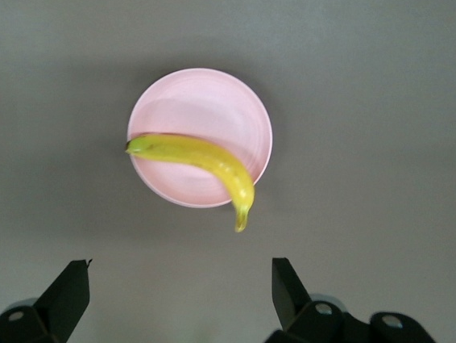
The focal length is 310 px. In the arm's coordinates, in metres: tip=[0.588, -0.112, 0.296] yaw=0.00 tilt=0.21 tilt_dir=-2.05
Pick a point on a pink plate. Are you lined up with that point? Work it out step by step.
Pink plate: pixel (205, 104)
Going straight down, the gripper lands at: (211, 131)
Offset right in the picture ~ -0.008 m
Offset up in the picture ~ 0.037 m
Picture right, in the arm's axes = (cos(yaw), sin(yaw)) = (cos(0.00), sin(0.00)) = (1.000, 0.000)
Picture up, in the arm's axes = (-sin(yaw), cos(yaw)) = (0.000, 1.000)
Move = offset right * picture right + offset up * picture up = -0.008 * (1.000, 0.000) + 0.037 * (0.000, 1.000) = (-0.008, 0.037) m
Target = tip + move = (0.588, -0.112) + (-0.008, 0.037) = (0.580, -0.075) m
Length of the move = sqrt((-0.008)**2 + 0.037**2) = 0.038 m
Lined up (within 0.02 m)? 0.038 >= 0.02, so no
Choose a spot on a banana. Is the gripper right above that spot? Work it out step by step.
Banana: pixel (160, 147)
Going straight down, the gripper lands at: (211, 131)
Offset right in the picture ~ -0.065 m
Offset up in the picture ~ -0.014 m
Picture right, in the arm's axes = (cos(yaw), sin(yaw)) = (cos(0.00), sin(0.00)) = (1.000, 0.000)
Picture up, in the arm's axes = (-sin(yaw), cos(yaw)) = (0.000, 1.000)
Move = offset right * picture right + offset up * picture up = -0.065 * (1.000, 0.000) + (-0.014) * (0.000, 1.000) = (-0.065, -0.014) m
Target = tip + move = (0.588, -0.112) + (-0.065, -0.014) = (0.523, -0.126) m
Length of the move = sqrt((-0.065)**2 + (-0.014)**2) = 0.066 m
Lined up (within 0.02 m)? 0.066 >= 0.02, so no
